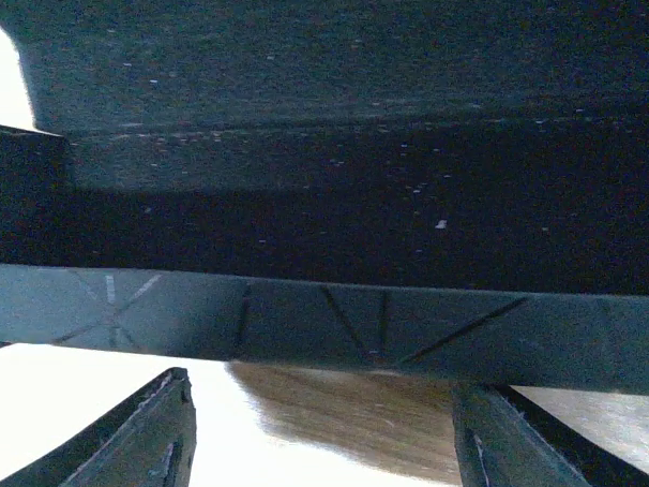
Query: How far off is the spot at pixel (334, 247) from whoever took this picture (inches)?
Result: 4.0
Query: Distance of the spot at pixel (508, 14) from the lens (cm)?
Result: 8.9
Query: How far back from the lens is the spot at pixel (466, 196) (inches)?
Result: 3.7
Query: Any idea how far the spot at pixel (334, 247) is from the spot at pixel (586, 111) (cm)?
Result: 6.2
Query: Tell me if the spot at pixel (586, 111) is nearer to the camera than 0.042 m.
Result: No
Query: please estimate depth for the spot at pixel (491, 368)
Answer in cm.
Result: 7.0
